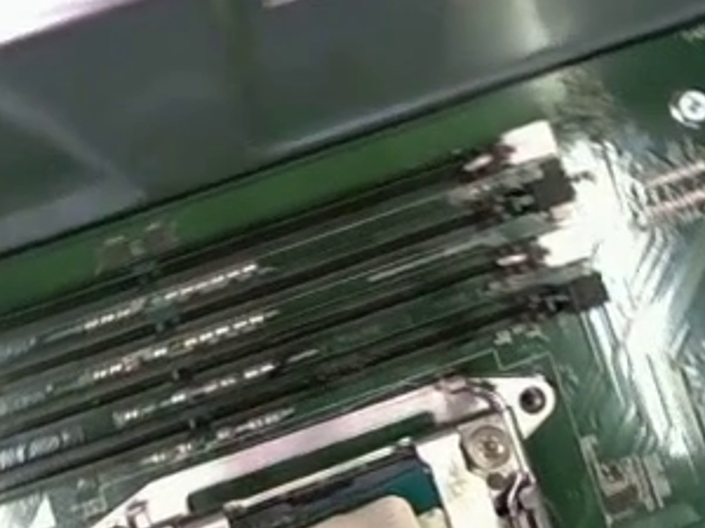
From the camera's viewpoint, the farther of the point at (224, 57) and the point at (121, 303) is the point at (121, 303).
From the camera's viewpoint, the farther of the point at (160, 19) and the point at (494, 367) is the point at (494, 367).
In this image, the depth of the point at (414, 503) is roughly 188 millimeters.
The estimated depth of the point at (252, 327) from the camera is 191 millimeters.
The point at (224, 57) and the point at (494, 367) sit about 110 millimeters from each other.
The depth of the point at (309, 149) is 192 millimeters.
